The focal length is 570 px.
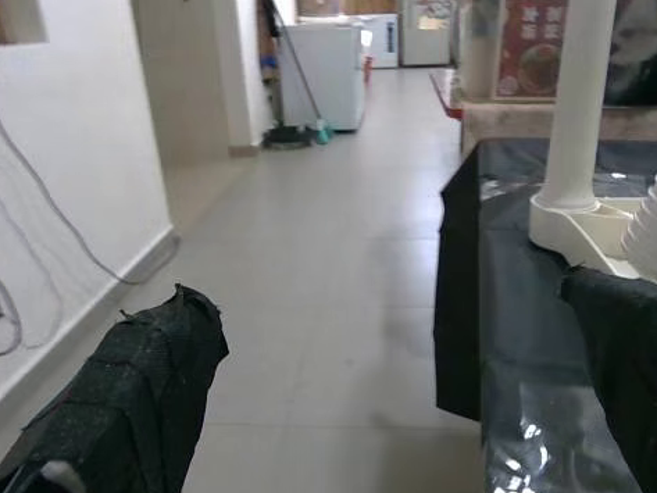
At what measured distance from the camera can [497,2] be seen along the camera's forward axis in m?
0.984

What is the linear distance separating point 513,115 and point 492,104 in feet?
0.144

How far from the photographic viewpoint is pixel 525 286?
1.273 ft

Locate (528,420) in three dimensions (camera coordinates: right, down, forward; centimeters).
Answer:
(9.8, 8.5, 26.8)

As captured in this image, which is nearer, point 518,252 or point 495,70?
point 518,252

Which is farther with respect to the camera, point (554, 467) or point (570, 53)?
point (570, 53)

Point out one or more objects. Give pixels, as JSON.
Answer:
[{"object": "white appliance", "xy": [321, 72]}, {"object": "hallway floor", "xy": [321, 271]}]

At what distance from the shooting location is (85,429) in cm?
6.5

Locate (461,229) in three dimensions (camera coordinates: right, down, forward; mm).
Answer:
(197, -25, 818)

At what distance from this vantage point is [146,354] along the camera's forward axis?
0.079 meters

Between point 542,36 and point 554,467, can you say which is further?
point 542,36

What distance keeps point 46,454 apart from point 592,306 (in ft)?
0.272

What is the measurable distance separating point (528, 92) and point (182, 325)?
1.051 meters

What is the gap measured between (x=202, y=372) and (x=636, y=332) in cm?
6.8

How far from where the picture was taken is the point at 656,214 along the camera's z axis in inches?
9.30

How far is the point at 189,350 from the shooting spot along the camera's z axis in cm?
8.9

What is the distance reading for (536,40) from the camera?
98.1 cm

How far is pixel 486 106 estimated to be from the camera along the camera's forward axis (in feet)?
3.324
